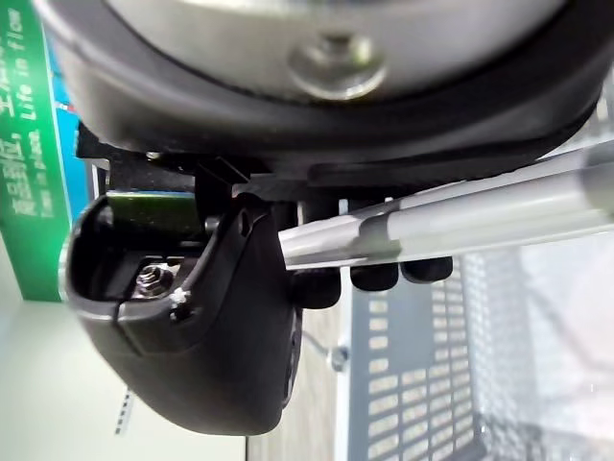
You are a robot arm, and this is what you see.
What is the direct line distance between the spot at [486, 48] and the spot at [171, 409]? In centimetres, please. Digits only.
Answer:
9.6
Give me the range from the camera to the spot at [539, 179]. In centimetres, please. Digits only.
Answer:
6.7
Would you say the spot at [459, 343] sits under 10 cm away from the camera?
Answer:
Nope
Please report the distance between the lens and the spot at [171, 409]. In centimetres, please. Digits only.
Answer:
7.0
Calculate the distance from the spot at [418, 374] to the spot at [539, 179]. In centimetres, please. Digits only.
Answer:
20.8
the depth at the spot at [418, 374]? In centimetres, please. Digits only.
Answer:
23.1
